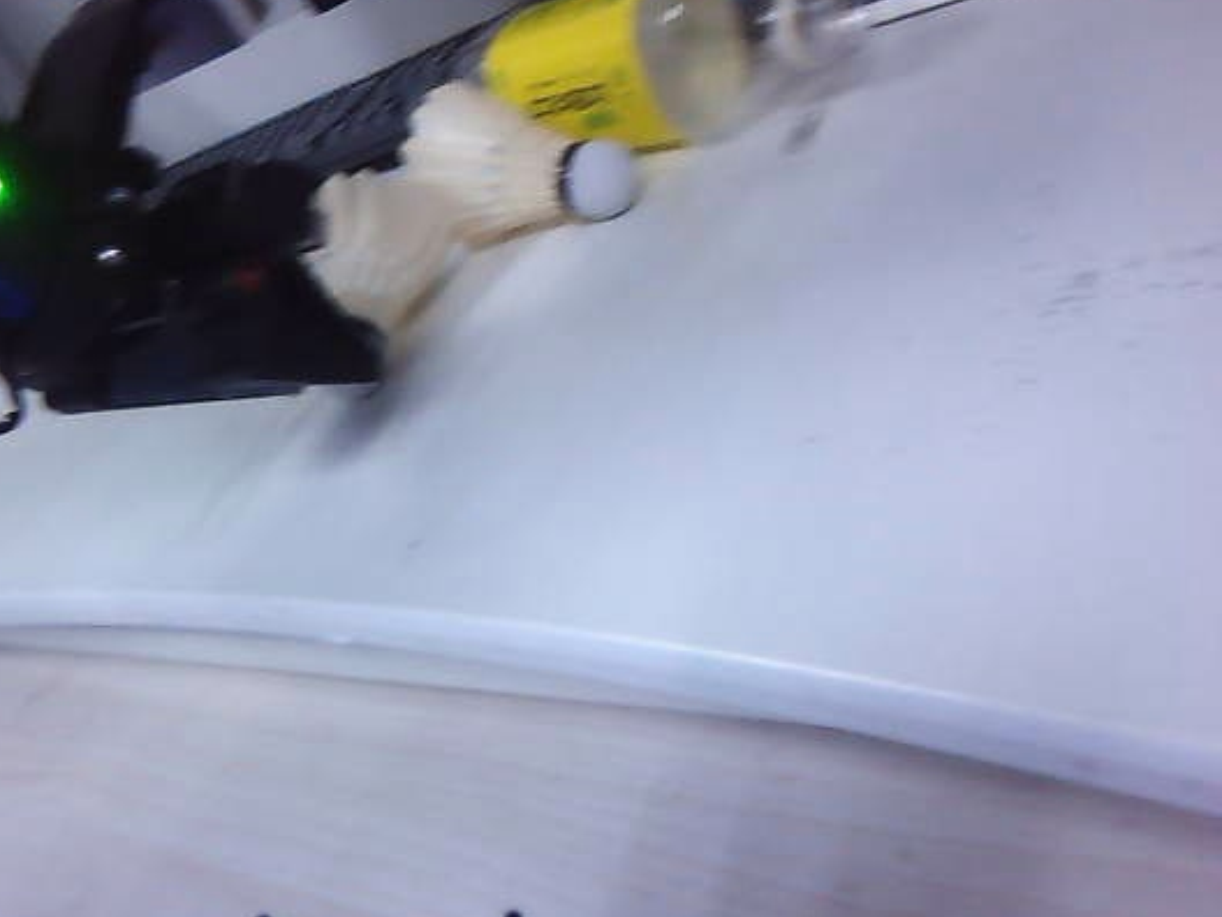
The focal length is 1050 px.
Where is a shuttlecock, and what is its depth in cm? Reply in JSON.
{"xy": [510, 172], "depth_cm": 39.3}
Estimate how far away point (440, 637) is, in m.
0.27
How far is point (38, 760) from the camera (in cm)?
41.8
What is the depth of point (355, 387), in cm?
39.3
